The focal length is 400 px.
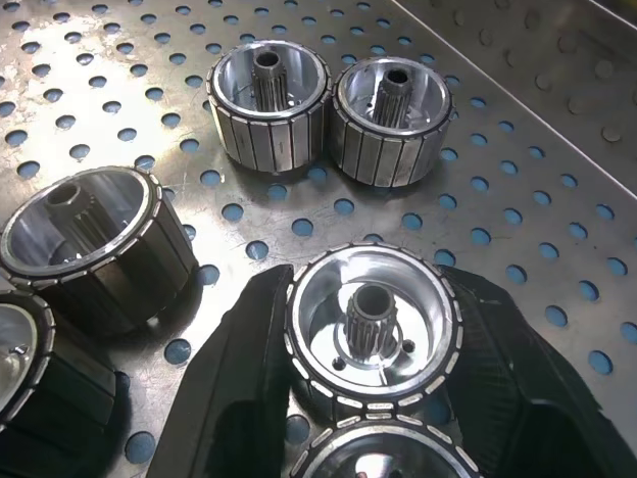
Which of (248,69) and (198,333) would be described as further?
(248,69)

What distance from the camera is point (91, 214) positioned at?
0.099m

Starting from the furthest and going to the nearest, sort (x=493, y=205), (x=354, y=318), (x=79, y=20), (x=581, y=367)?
1. (x=79, y=20)
2. (x=493, y=205)
3. (x=581, y=367)
4. (x=354, y=318)

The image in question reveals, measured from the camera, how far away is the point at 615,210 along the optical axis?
0.133 m

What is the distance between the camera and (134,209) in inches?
4.14

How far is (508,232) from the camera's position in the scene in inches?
4.97

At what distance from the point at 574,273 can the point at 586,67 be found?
0.085 meters

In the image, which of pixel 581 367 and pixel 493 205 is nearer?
pixel 581 367

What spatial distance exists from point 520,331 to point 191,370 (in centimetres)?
6.1

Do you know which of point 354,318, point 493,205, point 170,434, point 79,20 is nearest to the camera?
point 170,434

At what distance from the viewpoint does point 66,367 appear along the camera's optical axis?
0.262 ft

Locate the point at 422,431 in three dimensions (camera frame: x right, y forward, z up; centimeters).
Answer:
(1.9, 7.4, -3.6)

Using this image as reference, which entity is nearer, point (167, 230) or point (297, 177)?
point (167, 230)

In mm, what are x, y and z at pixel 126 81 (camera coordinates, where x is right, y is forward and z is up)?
(-75, 155, 61)

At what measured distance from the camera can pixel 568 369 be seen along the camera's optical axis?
0.068 m

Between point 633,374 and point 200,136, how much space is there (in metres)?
0.149

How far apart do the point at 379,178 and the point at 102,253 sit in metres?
0.082

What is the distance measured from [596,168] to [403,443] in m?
0.126

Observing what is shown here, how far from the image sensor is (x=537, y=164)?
0.465ft

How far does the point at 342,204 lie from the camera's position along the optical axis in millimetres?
132

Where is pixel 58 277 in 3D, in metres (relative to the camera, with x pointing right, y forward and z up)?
(-0.057, 0.087, -0.008)

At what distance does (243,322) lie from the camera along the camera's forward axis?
79 millimetres

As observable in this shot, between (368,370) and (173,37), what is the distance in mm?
158
